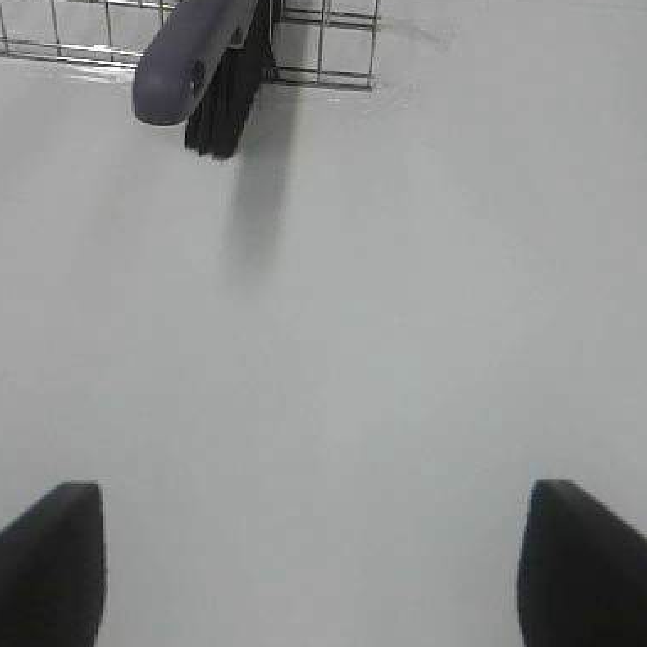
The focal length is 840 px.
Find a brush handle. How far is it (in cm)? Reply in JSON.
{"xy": [209, 17], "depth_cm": 41.2}
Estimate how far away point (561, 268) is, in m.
0.496
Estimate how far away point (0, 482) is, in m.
0.382
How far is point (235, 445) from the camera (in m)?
0.403
